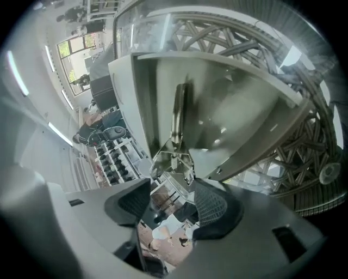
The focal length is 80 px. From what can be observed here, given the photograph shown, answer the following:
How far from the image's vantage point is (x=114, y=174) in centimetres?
215.2

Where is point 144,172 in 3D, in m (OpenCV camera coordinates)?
(-0.553, 0.680, 1.488)

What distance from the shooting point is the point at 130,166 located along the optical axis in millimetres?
2410

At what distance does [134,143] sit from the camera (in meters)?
2.832

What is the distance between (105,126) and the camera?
1.335 meters

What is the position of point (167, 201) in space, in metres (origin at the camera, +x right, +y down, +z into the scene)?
(-0.158, 2.091, 2.272)

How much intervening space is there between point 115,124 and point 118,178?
1.778 meters

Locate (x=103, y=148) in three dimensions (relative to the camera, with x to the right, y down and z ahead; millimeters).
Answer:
(-2534, 396, 2478)

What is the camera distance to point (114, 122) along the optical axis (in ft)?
4.687

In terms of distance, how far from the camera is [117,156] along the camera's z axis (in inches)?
97.25

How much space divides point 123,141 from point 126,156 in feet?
2.058

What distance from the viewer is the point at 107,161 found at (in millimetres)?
2299

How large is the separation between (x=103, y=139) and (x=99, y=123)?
1.083ft

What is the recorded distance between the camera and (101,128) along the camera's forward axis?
1314 millimetres

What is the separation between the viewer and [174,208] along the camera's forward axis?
2191 mm
